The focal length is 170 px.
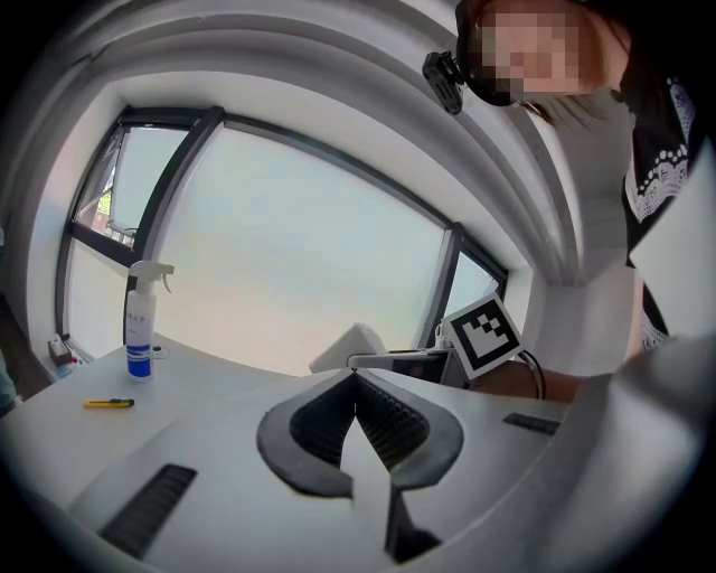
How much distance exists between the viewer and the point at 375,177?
2.705ft

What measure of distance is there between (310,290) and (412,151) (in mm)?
810

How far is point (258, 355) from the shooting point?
2.433 feet

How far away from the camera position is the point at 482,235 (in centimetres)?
102.9

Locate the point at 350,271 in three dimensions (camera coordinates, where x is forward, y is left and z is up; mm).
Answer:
(882, 29, 80)

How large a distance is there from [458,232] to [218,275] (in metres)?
1.424

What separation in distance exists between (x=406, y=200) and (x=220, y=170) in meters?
1.040

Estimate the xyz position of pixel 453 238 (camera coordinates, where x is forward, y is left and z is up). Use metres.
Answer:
(1.020, -0.656, 0.321)

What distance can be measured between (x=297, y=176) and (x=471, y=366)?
3.216 feet

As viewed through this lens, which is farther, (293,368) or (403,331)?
(403,331)

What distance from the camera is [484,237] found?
1037mm

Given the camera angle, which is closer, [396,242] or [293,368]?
[293,368]

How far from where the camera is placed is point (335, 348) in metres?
0.217

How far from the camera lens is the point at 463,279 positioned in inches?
48.57

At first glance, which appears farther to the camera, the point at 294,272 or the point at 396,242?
the point at 396,242

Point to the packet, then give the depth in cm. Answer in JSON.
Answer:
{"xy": [349, 347], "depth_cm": 21.1}

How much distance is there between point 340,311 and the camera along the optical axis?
878 mm

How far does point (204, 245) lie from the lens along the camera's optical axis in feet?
2.033
